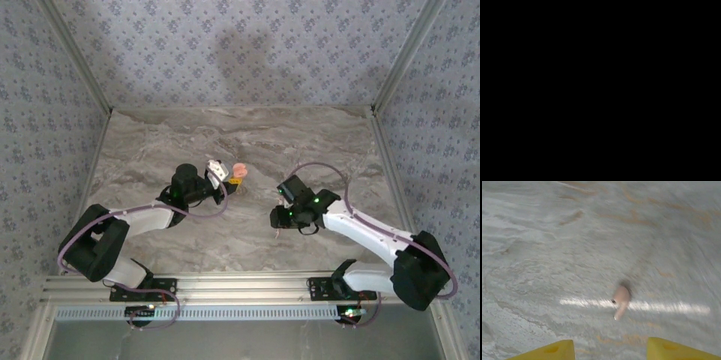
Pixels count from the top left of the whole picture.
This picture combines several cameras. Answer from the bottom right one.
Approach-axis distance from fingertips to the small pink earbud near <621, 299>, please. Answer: ~7.4 centimetres
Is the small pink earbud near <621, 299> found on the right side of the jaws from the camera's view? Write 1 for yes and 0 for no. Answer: 1
